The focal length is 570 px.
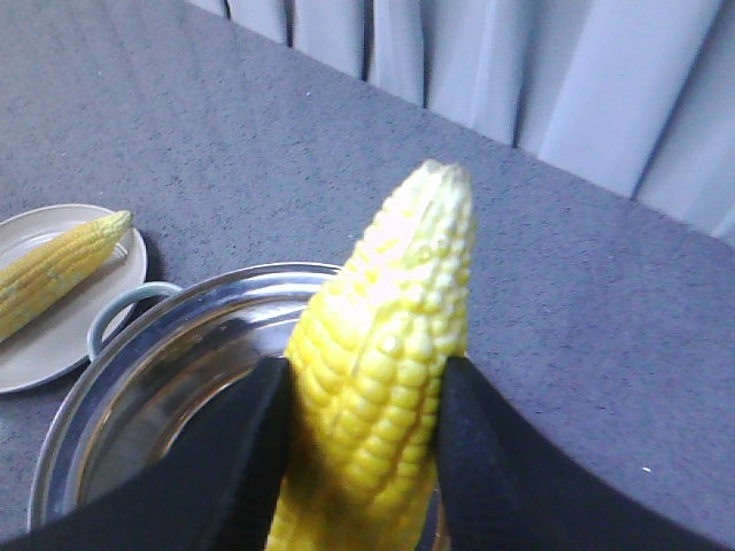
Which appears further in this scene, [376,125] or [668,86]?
[376,125]

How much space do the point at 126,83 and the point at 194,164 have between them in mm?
194

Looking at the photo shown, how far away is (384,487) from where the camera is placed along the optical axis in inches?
4.48

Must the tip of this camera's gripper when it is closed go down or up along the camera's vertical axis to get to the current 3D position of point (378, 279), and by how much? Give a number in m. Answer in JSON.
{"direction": "up", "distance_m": 0.026}

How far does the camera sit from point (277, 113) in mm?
672

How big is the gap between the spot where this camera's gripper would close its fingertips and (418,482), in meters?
0.019

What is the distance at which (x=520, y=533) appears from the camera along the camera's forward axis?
6.6cm

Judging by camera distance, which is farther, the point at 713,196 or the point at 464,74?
the point at 464,74

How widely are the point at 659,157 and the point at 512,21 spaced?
179 mm

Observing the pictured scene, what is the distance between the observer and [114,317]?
0.374 m

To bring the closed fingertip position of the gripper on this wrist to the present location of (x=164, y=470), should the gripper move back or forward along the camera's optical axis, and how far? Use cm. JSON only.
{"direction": "back", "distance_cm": 4.4}

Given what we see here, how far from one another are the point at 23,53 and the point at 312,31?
1.360 ft

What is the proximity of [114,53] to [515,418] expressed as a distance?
82.8cm

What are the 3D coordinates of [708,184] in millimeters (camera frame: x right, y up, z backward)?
(298, 66, -505)

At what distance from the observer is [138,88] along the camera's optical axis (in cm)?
71.6

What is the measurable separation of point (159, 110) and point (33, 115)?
0.517 ft

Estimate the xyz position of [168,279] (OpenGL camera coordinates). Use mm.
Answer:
(-184, -19, -530)

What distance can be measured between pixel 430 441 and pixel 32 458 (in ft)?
1.415

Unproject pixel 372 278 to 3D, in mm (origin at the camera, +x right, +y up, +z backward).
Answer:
(1, -4, -115)

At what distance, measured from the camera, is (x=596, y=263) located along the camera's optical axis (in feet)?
1.697

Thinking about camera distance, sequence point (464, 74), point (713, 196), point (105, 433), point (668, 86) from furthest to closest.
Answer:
point (464, 74) > point (713, 196) > point (668, 86) > point (105, 433)

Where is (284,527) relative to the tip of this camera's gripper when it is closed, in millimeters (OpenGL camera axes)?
(-18, -26, -1)

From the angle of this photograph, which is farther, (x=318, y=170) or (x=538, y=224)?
(x=318, y=170)

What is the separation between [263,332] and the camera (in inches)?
14.76

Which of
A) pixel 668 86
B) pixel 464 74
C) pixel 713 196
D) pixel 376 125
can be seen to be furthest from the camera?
pixel 376 125

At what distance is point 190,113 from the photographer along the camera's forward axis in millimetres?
680

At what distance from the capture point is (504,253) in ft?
1.735
